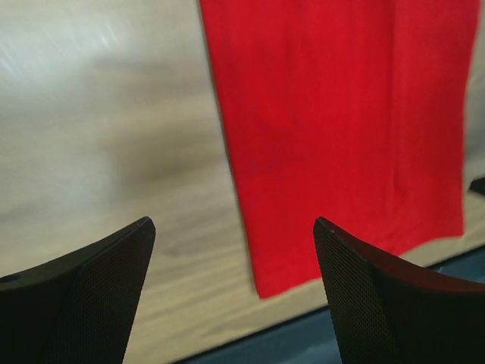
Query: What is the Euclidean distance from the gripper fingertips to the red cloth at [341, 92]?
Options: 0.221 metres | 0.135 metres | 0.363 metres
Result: 0.135 metres
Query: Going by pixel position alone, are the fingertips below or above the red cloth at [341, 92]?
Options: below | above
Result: below
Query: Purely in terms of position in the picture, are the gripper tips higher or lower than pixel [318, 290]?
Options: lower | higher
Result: higher
